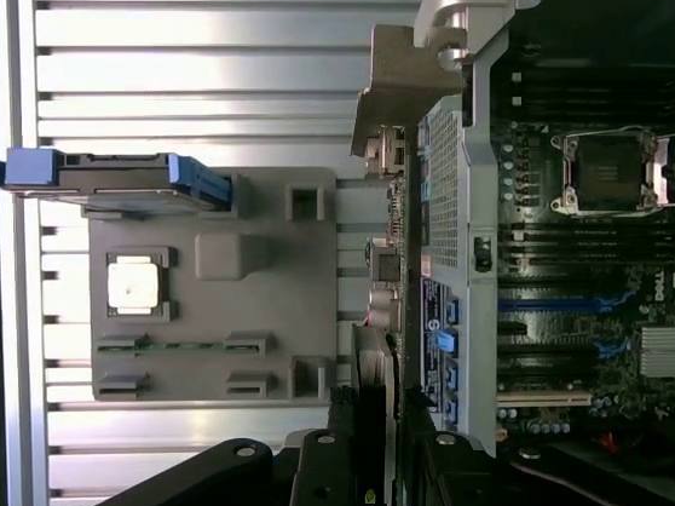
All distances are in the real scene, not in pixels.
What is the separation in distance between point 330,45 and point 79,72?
0.748 ft

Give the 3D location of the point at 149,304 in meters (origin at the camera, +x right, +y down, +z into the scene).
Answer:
(-0.162, 0.044, 0.415)

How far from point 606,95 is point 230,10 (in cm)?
34.2

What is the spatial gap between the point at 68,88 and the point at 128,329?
0.224m

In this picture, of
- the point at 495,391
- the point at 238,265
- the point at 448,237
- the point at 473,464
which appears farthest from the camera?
the point at 448,237

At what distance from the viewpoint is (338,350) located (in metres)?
0.436

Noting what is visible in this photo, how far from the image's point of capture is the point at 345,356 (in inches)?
17.19

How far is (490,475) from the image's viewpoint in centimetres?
9.0

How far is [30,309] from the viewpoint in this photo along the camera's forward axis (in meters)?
0.439

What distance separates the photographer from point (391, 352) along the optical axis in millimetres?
143

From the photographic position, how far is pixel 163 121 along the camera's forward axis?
434 millimetres

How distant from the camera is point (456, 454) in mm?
100

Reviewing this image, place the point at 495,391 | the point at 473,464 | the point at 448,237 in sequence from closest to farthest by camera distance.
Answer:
1. the point at 473,464
2. the point at 495,391
3. the point at 448,237

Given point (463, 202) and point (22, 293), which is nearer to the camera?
point (463, 202)

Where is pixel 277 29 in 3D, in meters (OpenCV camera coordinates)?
(-0.054, -0.201, 0.430)

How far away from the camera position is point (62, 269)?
17.26 inches

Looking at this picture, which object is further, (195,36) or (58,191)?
(195,36)

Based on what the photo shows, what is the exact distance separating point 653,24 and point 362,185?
0.248 m

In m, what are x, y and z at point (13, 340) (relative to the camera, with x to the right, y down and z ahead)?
(-0.293, 0.080, 0.438)

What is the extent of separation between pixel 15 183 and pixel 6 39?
25.0 centimetres

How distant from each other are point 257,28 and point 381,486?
0.410 m

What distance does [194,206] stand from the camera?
1.169 feet

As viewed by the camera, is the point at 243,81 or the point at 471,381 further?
the point at 243,81
